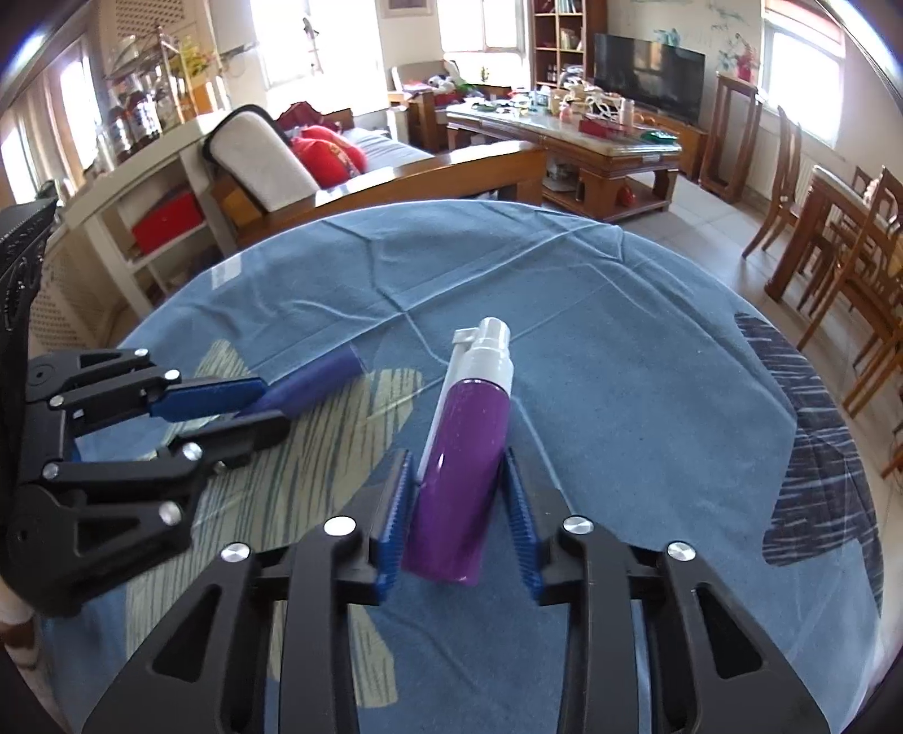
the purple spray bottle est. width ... 2.6 cm.
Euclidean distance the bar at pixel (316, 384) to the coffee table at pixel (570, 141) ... 170.7 cm.
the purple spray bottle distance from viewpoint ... 11.3 cm.
